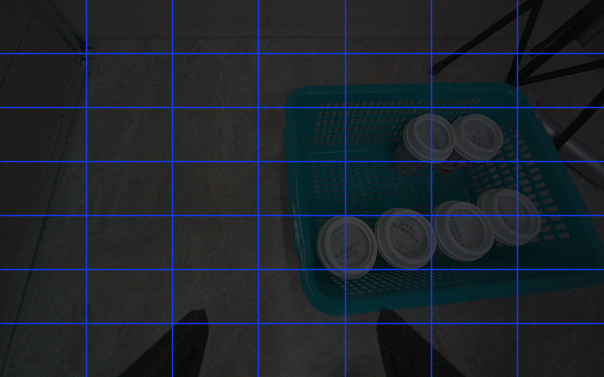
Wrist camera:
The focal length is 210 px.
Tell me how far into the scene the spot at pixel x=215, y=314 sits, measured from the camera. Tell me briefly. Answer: Around 11.0 in.
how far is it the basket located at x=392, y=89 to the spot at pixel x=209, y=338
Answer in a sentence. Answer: I get 15.5 in.
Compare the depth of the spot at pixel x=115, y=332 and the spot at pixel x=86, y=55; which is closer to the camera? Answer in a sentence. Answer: It's the spot at pixel x=115, y=332.
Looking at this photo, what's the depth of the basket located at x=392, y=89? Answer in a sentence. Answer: I'd estimate 11.4 in.
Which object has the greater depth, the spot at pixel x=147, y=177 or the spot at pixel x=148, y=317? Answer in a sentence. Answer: I think the spot at pixel x=147, y=177.
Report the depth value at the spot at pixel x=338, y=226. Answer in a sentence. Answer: It's 10.1 in away.
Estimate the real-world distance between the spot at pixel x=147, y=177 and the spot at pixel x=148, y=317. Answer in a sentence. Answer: The distance is about 7.5 in.
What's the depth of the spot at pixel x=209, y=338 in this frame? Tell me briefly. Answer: Depth: 10.7 in.
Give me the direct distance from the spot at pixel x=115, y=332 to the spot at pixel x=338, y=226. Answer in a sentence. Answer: My estimate is 12.1 in.
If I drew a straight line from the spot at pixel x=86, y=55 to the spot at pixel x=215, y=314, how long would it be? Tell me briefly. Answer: Roughly 20.9 in in a straight line.
